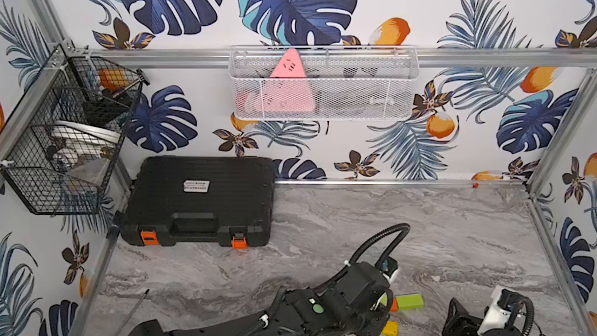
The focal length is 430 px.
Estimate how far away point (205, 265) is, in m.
1.073
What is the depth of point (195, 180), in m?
1.139
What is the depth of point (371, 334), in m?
0.734
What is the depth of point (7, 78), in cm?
81.5
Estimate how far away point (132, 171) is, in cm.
124.8
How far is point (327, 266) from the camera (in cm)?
106.2
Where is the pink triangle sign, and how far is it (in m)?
(291, 65), 0.901 m
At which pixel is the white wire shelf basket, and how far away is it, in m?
(296, 84), 0.934 m
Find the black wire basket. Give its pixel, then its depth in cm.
(58, 152), 84.8 cm
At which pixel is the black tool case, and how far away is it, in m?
(182, 201), 1.121 m
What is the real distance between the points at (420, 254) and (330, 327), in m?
0.562
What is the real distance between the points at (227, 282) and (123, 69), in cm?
53.4
